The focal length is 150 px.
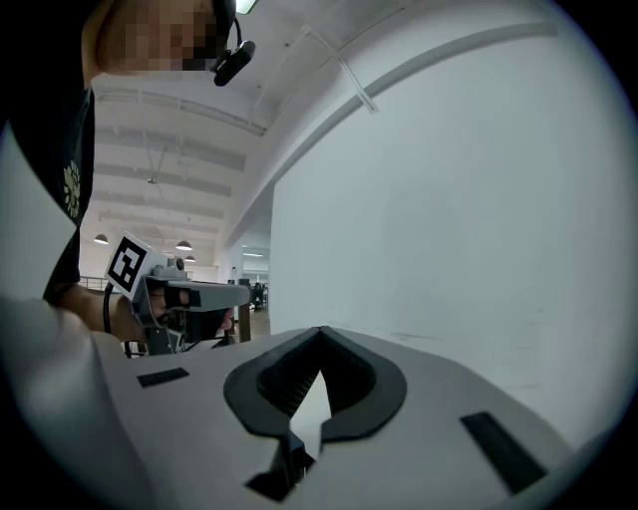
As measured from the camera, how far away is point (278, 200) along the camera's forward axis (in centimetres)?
119.6

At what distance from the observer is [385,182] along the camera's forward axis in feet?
1.655

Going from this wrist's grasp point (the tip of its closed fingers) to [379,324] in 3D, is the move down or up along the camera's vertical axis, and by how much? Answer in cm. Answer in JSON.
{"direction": "down", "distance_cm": 18.9}

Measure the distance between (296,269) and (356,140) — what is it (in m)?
0.762

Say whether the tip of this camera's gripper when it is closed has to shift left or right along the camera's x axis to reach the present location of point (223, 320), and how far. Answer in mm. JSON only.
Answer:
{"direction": "left", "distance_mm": 130}

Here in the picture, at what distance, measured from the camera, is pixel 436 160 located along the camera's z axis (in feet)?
1.199

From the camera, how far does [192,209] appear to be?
148.51 inches

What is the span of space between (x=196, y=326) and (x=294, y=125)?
158.6 centimetres

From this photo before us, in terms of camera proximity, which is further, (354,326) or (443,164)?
(354,326)

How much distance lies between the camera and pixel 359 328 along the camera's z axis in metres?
0.522

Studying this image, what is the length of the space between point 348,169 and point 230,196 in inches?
160.91

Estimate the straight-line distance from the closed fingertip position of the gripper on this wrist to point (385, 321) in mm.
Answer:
446

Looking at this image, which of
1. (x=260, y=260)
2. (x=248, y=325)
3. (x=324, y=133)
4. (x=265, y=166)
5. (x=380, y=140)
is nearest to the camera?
(x=380, y=140)

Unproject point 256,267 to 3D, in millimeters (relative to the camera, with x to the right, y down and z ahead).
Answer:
(-2182, 469, 4858)

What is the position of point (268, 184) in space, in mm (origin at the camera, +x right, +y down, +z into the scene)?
(-505, -668, 1335)

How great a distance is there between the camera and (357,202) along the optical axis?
23.42 inches

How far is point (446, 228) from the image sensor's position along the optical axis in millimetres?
349

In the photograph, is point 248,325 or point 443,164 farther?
point 248,325

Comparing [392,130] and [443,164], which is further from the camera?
[392,130]

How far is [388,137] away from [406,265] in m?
0.516

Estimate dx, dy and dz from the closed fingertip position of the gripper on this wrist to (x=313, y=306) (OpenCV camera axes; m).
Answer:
(-0.030, 0.212, 0.623)

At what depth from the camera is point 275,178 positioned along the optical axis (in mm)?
1250

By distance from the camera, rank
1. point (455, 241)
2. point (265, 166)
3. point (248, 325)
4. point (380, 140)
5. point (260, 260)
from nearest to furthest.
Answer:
point (455, 241)
point (380, 140)
point (265, 166)
point (248, 325)
point (260, 260)

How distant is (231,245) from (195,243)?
265.1 cm

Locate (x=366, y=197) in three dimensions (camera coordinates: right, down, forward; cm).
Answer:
(18.1, -22.3, 56.3)

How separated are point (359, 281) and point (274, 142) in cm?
174.1

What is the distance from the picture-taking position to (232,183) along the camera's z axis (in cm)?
336.9
